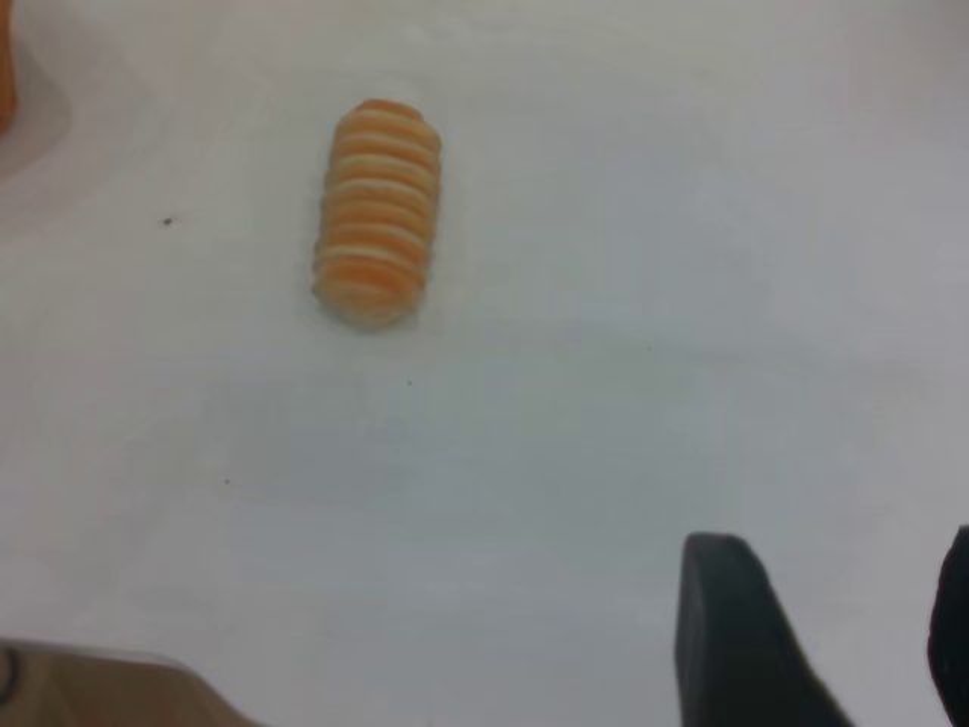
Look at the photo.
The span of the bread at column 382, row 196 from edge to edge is 62 mm.
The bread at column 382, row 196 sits 499 mm from the camera.
